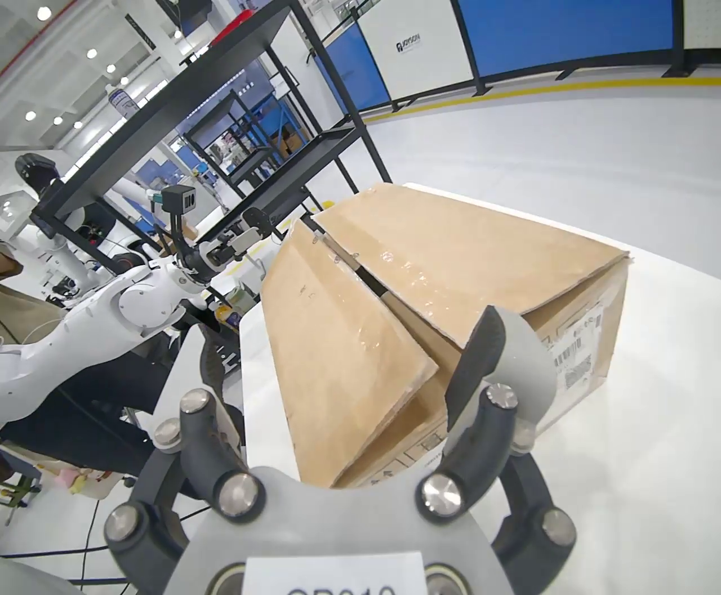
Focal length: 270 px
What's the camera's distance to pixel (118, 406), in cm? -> About 73.7 cm
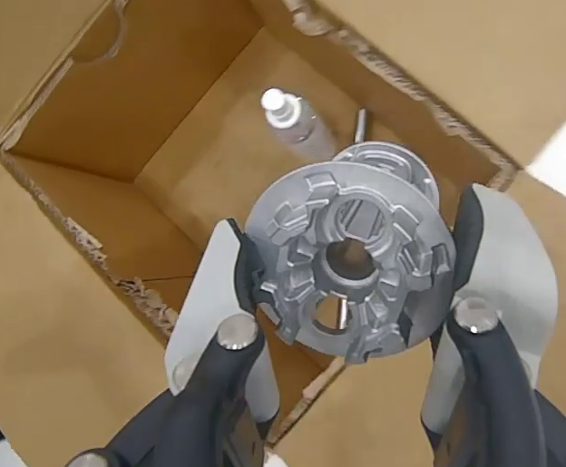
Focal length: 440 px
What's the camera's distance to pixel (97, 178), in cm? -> About 45.0 cm
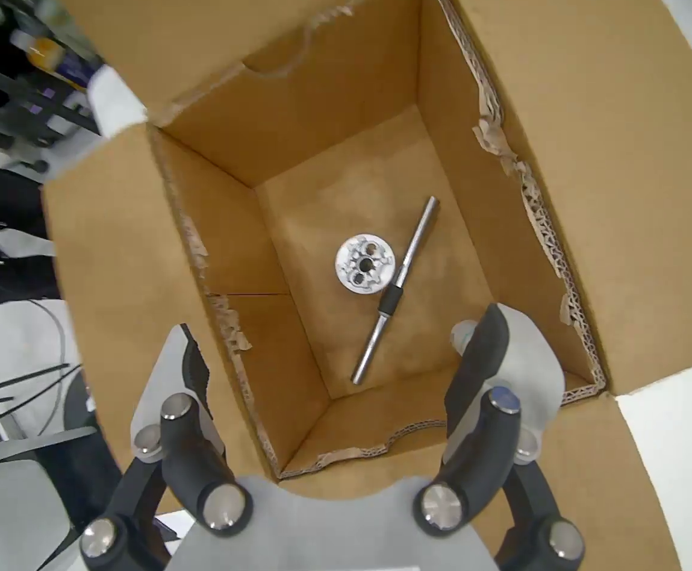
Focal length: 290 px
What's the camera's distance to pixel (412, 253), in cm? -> About 33.1 cm
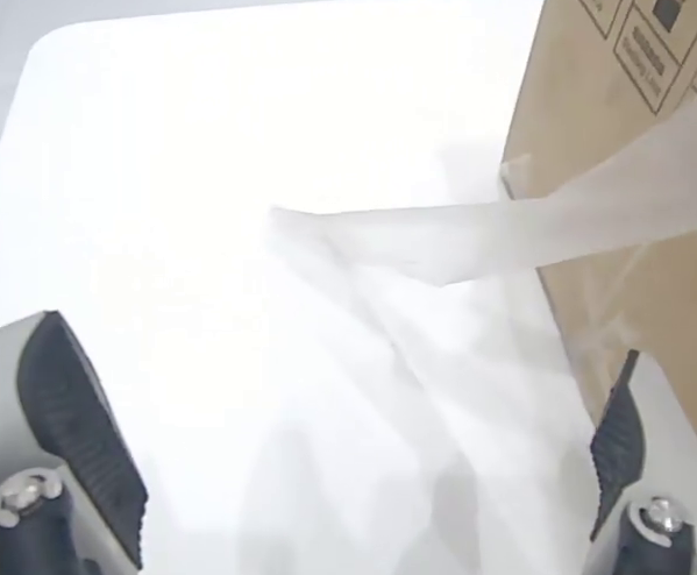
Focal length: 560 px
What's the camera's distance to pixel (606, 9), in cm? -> About 18.3 cm
